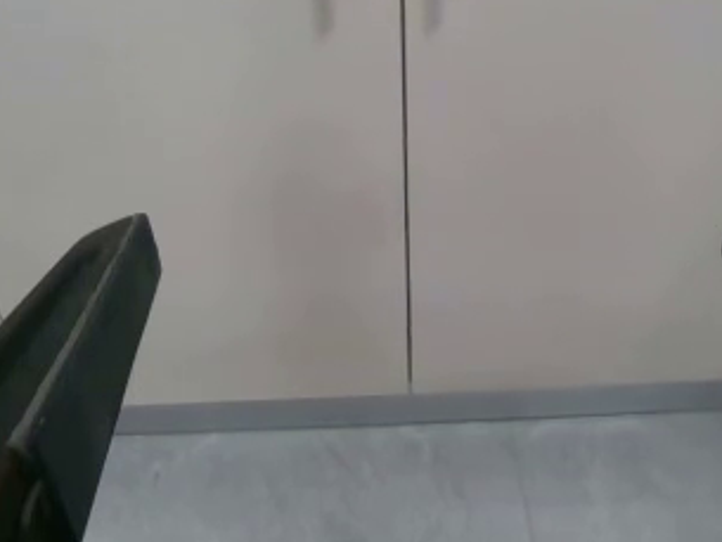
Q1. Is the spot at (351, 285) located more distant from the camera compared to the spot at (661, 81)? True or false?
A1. true

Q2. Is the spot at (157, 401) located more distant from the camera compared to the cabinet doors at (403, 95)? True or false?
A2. true

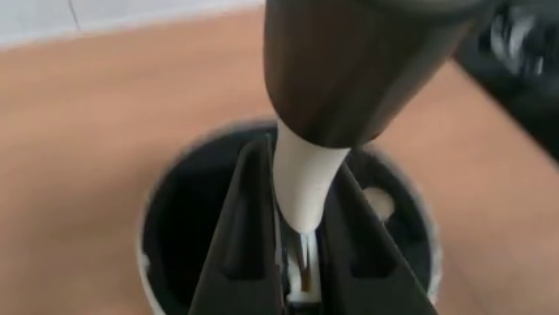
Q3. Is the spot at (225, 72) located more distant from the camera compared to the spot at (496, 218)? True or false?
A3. true

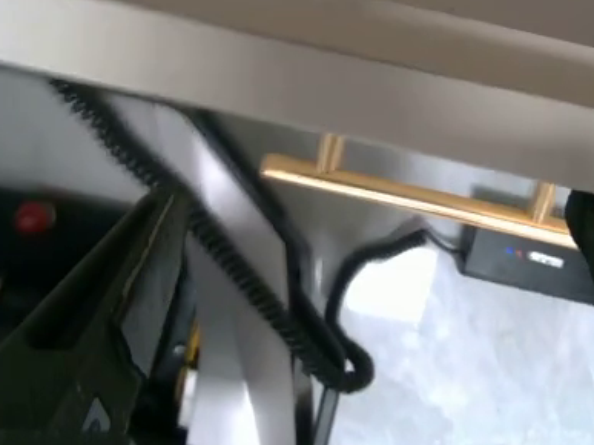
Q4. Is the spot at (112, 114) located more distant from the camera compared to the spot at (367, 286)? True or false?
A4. false

